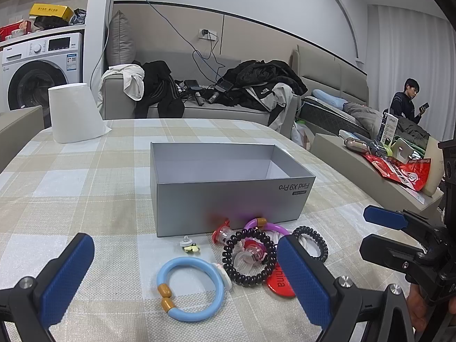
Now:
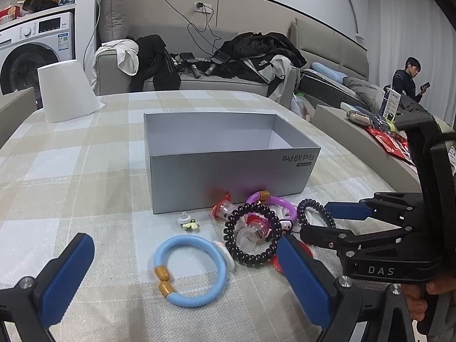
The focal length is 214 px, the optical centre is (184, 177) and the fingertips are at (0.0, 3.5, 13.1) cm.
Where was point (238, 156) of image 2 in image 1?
[238, 185]
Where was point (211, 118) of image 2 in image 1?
[214, 148]
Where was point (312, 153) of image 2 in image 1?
[307, 182]
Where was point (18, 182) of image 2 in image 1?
[27, 198]
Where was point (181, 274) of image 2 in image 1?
[182, 292]
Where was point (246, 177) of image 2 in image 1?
[244, 205]
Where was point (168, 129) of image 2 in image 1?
[173, 158]
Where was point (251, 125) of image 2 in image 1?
[251, 155]
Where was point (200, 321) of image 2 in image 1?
[199, 334]
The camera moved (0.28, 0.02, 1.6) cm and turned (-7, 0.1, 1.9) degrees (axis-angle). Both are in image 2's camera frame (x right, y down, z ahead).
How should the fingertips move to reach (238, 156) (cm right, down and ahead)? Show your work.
Same point in image 1: (238, 185)
Lens distortion: small
With the camera's turn undone = (238, 185) rotated by (7, -0.1, -1.9) degrees = (238, 157)
Shift in y = 157 - 156 = 1 px, too small to triangulate
Estimated depth ≈ 17.9 cm
Right of the camera ≈ 4.7 cm
Down from the camera ≈ -1.8 cm
Offset = (right, down, depth) - fingertips = (4.7, -1.8, 17.9) - (0.0, 3.5, 13.1) = (4.7, -5.3, 4.8) cm
If I closed now, would that point be between the fingertips? no
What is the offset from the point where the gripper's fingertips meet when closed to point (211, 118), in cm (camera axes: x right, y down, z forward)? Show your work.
Same point in image 1: (214, 148)
Lens distortion: small
With the camera's turn undone = (214, 148) rotated by (7, -0.1, -1.9) degrees = (213, 120)
Shift in x = 213 - 211 = 2 px, too small to triangulate
Estimated depth ≈ 25.6 cm
Right of the camera ≈ 3.4 cm
Down from the camera ≈ -7.3 cm
Offset = (right, down, depth) - fingertips = (3.4, -7.3, 25.6) - (0.0, 3.5, 13.1) = (3.4, -10.8, 12.5) cm
If I closed now, would that point be between the fingertips? no
